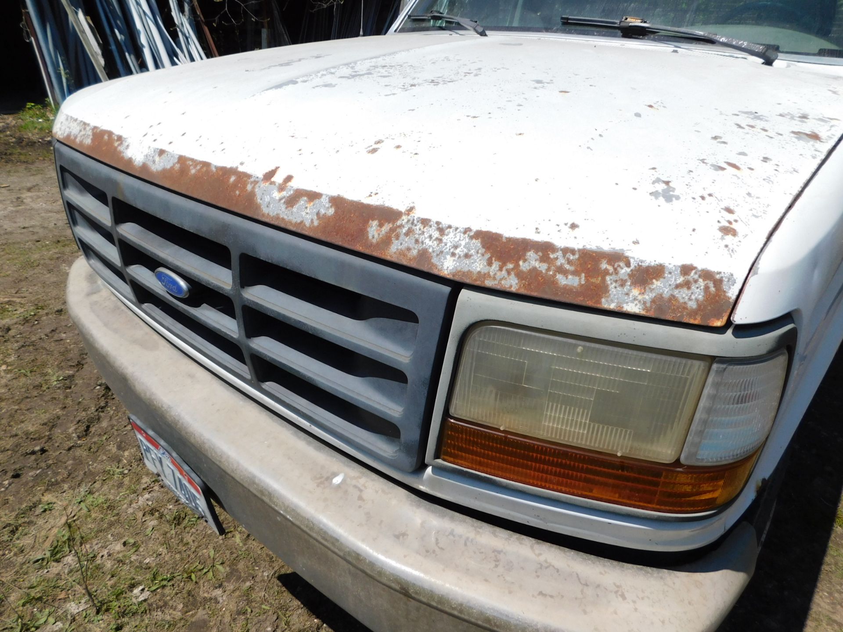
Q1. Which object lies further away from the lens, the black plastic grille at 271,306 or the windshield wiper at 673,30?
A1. windshield wiper

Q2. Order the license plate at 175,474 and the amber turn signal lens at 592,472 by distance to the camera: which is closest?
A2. amber turn signal lens

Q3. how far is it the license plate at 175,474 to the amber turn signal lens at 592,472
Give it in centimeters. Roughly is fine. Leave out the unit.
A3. 68

